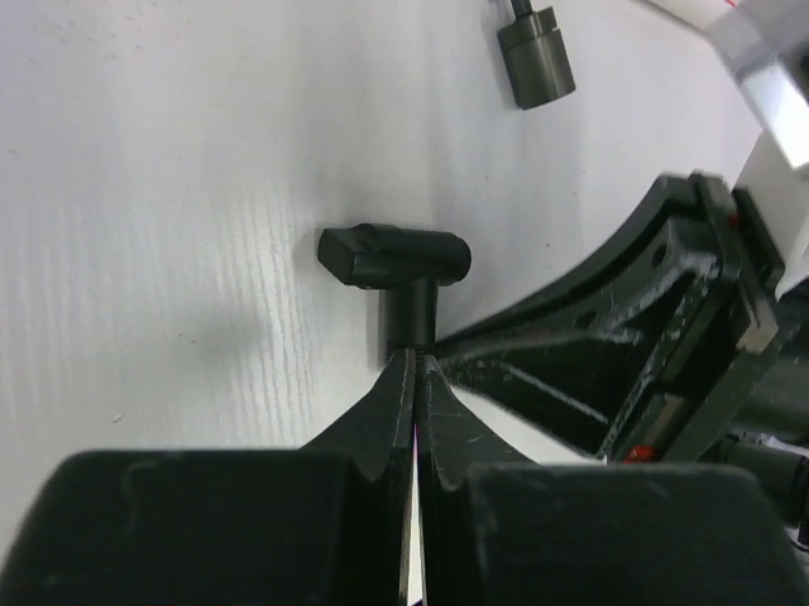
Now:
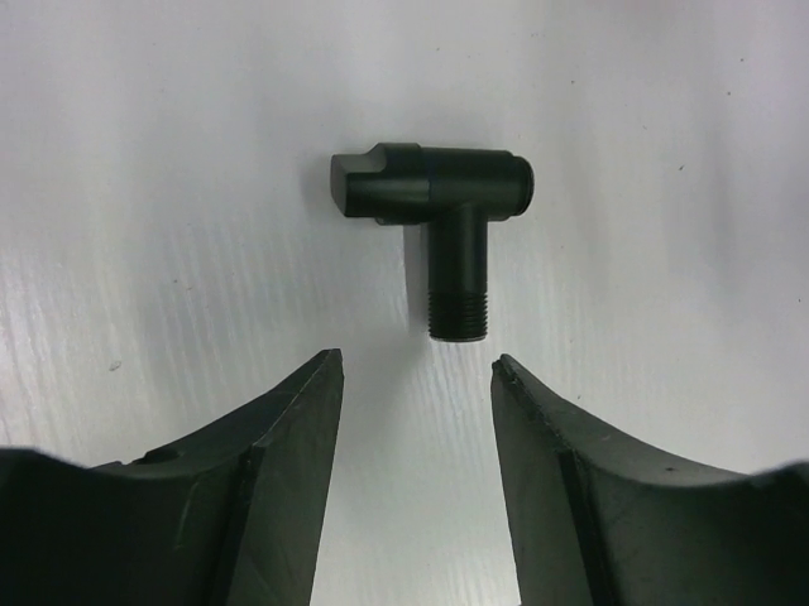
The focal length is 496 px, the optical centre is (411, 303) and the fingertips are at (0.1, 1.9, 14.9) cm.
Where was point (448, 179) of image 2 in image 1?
[417, 257]
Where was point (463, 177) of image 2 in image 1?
[426, 255]
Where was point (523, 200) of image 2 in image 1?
[463, 271]
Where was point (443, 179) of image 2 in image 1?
[414, 257]
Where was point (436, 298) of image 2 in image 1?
[393, 346]
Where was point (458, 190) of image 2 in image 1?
[422, 264]
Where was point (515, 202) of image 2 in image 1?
[457, 272]
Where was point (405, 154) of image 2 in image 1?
[388, 236]
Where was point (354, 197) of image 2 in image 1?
[355, 271]
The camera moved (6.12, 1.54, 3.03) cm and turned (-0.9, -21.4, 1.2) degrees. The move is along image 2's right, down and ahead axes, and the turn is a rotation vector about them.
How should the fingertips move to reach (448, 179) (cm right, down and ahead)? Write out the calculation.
Match in image 1: (417, 257)
Lens distortion: small
Corrected for the turn = (417, 257) rotated by (0.9, 21.4, -1.2) degrees = (611, 243)
Parallax in x = 611 - 448 = 163 px
Pixels from centre = 611 - 411 = 200 px
Depth = (focal length * move right - pixels from centre * move ahead) / parallax = (496 * 6.12 - 200 * 3.03) / 163 = (3035.52 - 606) / 163 = 2429.52 / 163 = 14.9 cm
Right of the camera = (x - centre x) * depth / focal length = (448 - 411) * 14.9 / 496 = 1.1 cm
Down from the camera = (y - centre y) * depth / focal length = (179 - 303) * 14.9 / 496 = -3.7 cm
From the fingertips = (right, down, depth) - fingertips = (1.1, -3.7, 14.9) - (0.1, 1.9, 14.9) = (1.0, -5.6, 0.0) cm
Would closing now pinch that exact spot? no
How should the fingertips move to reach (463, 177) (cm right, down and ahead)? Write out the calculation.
Match in image 1: (426, 255)
Lens distortion: small
Corrected for the turn = (426, 255) rotated by (0.9, 21.4, -1.2) degrees = (622, 240)
Parallax in x = 622 - 463 = 159 px
Pixels from centre = 622 - 411 = 211 px
Depth = (focal length * move right - pixels from centre * move ahead) / parallax = (496 * 6.12 - 211 * 3.03) / 159 = (3035.52 - 639.33) / 159 = 2396.19 / 159 = 15.1 cm
Right of the camera = (x - centre x) * depth / focal length = (463 - 411) * 15.1 / 496 = 1.6 cm
Down from the camera = (y - centre y) * depth / focal length = (177 - 303) * 15.1 / 496 = -3.8 cm
From the fingertips = (right, down, depth) - fingertips = (1.6, -3.8, 15.1) - (0.1, 1.9, 14.9) = (1.5, -5.7, 0.2) cm
Would closing now pinch that exact spot? no
